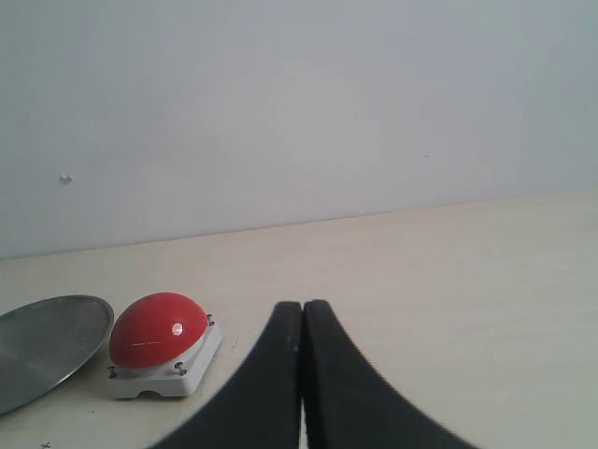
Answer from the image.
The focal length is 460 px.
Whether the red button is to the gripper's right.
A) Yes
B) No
B
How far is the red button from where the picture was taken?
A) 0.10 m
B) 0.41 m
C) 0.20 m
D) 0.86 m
B
